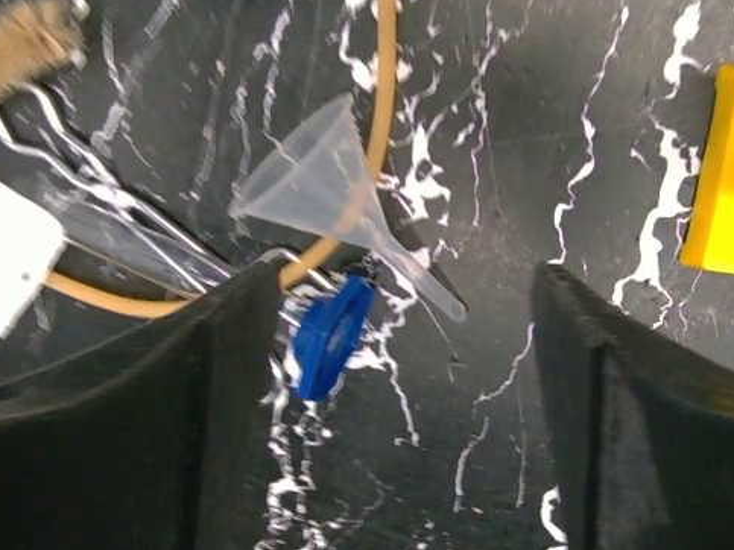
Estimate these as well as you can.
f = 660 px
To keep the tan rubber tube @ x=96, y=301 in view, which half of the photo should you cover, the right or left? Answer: right
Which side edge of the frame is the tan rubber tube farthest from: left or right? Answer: right
